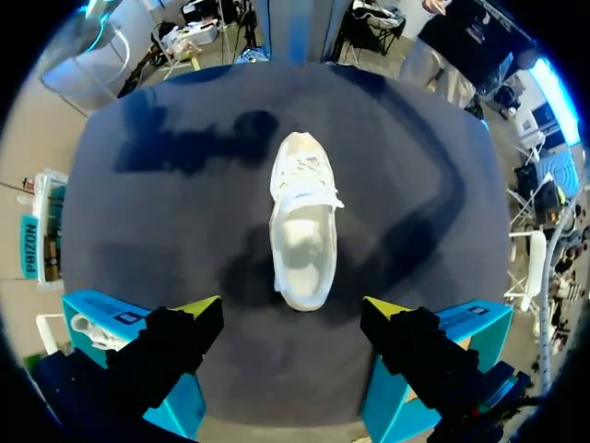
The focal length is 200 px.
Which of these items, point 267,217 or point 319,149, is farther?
point 267,217

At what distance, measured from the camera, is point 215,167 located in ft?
1.156

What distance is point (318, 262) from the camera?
0.877 feet

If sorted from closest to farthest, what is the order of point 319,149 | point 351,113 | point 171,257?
point 319,149 → point 171,257 → point 351,113

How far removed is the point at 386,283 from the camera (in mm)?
342

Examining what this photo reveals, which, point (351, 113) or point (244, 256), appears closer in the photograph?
point (244, 256)

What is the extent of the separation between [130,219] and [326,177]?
43.8 cm

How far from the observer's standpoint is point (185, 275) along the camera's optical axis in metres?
0.333

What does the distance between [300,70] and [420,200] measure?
430 millimetres

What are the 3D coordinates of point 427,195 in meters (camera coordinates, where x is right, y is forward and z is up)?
(0.303, 0.362, 0.070)

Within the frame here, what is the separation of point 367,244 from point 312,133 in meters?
0.245

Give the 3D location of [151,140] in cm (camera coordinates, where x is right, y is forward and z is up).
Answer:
(-35.1, 35.4, 21.1)

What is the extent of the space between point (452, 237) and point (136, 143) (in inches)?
32.70

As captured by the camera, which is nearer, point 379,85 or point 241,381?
point 241,381

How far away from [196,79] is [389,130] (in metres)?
0.518

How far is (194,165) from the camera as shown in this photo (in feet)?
1.154

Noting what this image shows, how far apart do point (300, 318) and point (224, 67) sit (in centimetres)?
63.7

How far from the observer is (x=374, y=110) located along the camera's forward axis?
14.85 inches

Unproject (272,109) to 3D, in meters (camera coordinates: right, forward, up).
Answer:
(-0.045, 0.367, 0.253)

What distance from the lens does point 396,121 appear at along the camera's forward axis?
14.86 inches

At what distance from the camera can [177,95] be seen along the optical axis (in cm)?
36.6

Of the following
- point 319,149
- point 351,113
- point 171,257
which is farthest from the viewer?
point 351,113

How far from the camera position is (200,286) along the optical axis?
33.3 cm
